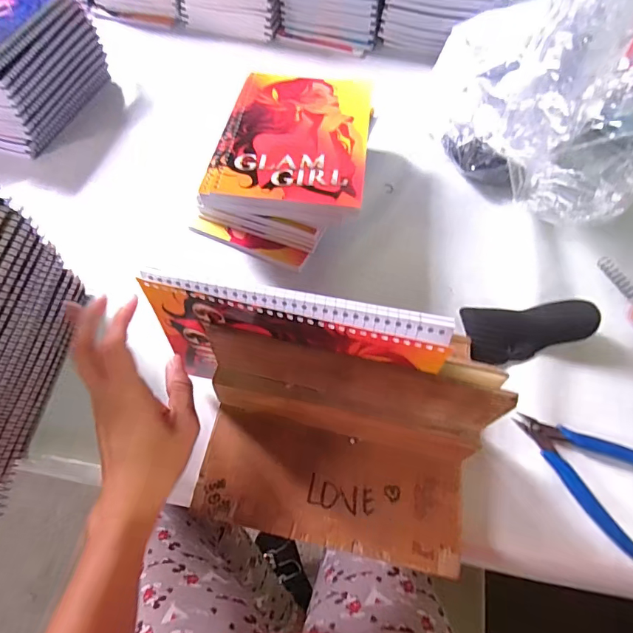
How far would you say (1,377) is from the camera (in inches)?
12.80

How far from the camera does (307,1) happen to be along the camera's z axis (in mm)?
641

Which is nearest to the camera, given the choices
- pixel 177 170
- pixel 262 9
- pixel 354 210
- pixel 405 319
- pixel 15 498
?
pixel 405 319

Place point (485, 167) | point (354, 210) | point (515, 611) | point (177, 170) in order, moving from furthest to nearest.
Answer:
point (515, 611)
point (177, 170)
point (485, 167)
point (354, 210)

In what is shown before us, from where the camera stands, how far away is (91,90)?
0.588 metres

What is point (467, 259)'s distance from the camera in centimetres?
48.5

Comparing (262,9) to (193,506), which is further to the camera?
(262,9)

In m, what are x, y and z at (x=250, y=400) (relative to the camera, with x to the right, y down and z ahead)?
(-0.055, 0.069, 0.354)

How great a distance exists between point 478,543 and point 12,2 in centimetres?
77.8

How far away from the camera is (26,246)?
0.337 meters

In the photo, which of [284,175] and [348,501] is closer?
[348,501]

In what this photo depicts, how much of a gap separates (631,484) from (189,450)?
0.361 m

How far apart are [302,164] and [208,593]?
1.570 ft

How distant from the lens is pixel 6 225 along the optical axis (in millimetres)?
316

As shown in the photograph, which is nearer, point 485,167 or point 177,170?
point 485,167

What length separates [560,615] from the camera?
2.231ft

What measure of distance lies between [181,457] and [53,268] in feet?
0.723

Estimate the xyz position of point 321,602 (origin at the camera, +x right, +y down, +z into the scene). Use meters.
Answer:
(0.005, 0.324, 0.501)

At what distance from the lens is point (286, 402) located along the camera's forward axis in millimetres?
349

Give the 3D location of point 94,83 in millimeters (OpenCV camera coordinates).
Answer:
(-321, -336, 591)

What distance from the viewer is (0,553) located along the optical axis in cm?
100.9

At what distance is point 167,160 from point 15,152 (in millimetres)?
186

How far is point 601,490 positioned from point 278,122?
1.497 feet
